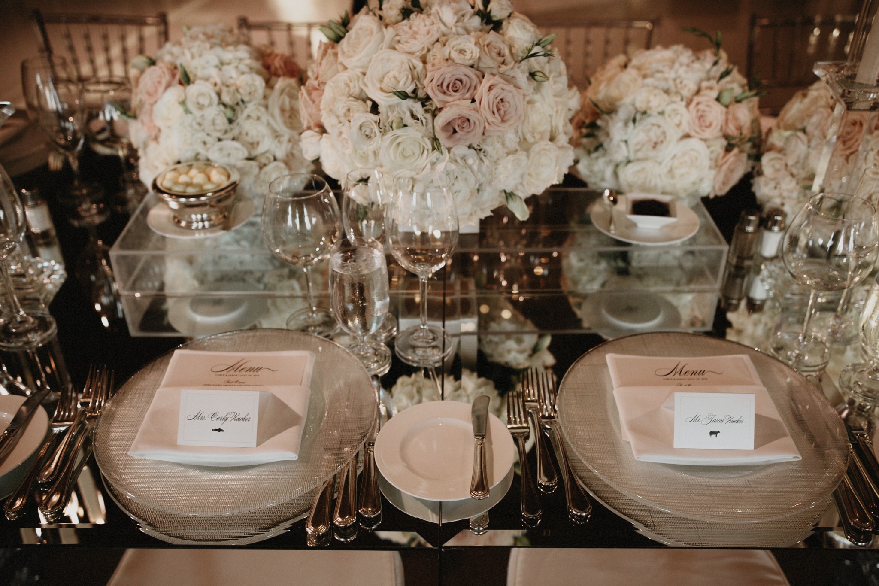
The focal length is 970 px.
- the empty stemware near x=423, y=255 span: 24 cm
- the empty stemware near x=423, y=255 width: 7 cm
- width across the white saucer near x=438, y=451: 15 cm
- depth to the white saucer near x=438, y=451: 105 cm
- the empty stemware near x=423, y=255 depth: 122 cm
